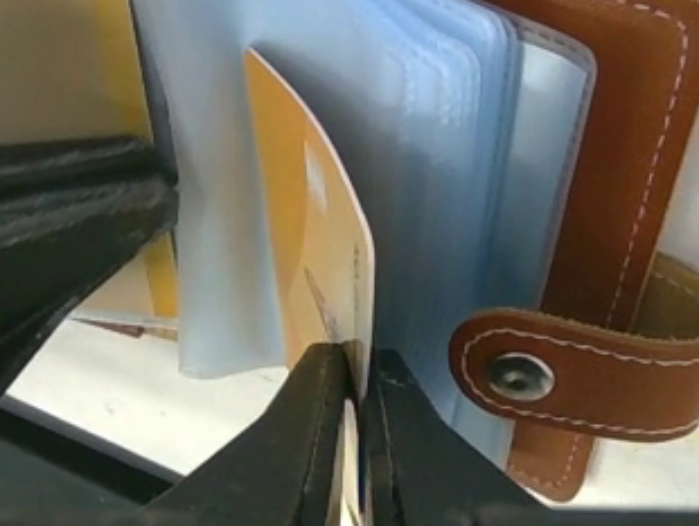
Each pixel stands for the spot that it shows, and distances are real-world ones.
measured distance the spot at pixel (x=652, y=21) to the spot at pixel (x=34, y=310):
11 centimetres
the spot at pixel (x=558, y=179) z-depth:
12 centimetres
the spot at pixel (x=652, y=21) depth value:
11 centimetres
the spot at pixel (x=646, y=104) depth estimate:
11 centimetres
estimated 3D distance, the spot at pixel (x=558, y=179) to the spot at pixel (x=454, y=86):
2 centimetres
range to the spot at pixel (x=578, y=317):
14 centimetres
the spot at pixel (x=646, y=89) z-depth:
11 centimetres
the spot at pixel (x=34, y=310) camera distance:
15 centimetres
